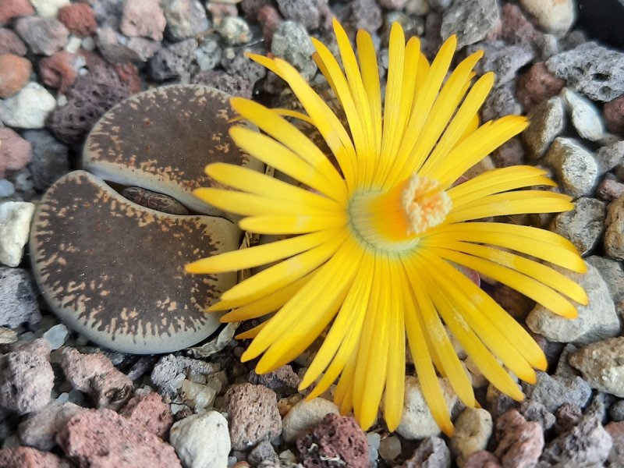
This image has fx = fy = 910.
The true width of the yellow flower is 1.7 inches.
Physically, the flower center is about 0.4 inches in length.
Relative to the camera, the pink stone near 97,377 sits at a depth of 3.6 inches.
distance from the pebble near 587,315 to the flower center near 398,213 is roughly 0.9 inches
